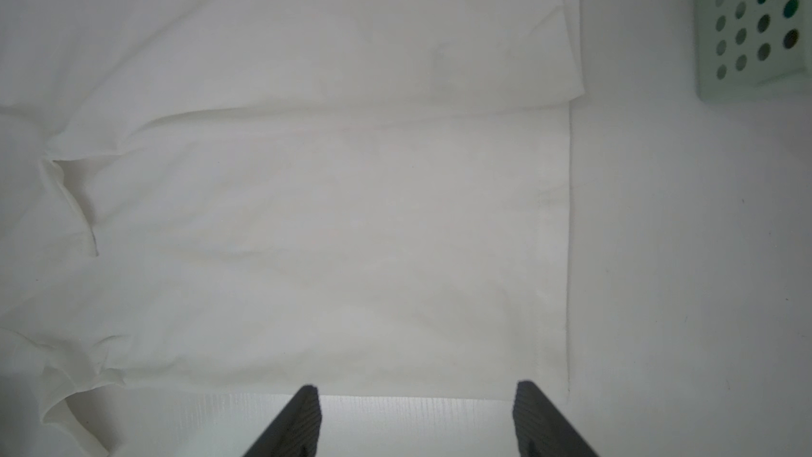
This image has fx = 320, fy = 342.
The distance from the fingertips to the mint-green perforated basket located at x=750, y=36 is 27cm.
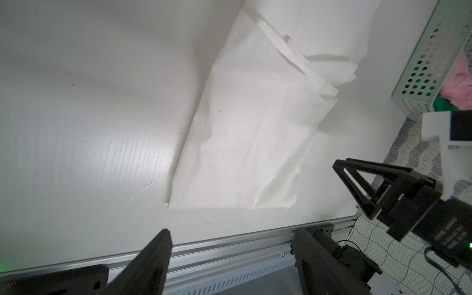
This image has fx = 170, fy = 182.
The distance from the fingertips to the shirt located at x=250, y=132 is 16cm.
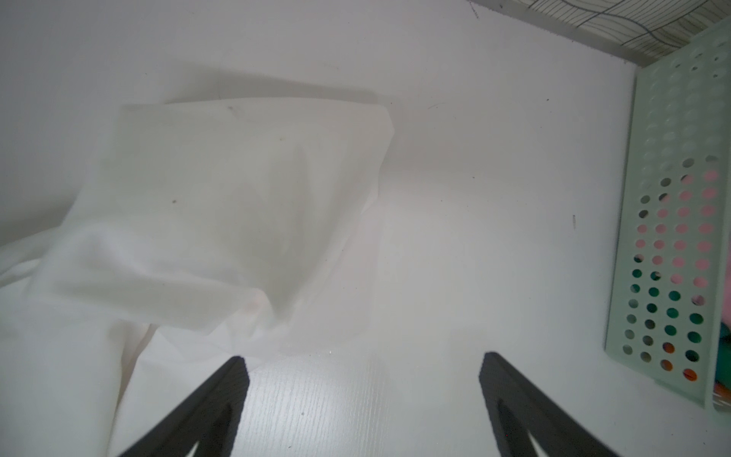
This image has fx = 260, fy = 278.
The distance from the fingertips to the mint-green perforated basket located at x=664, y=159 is 37cm.
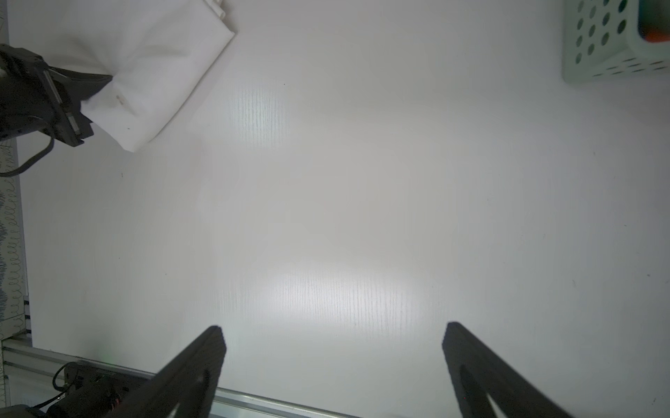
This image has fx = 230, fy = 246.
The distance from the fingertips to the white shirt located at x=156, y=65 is 45cm.
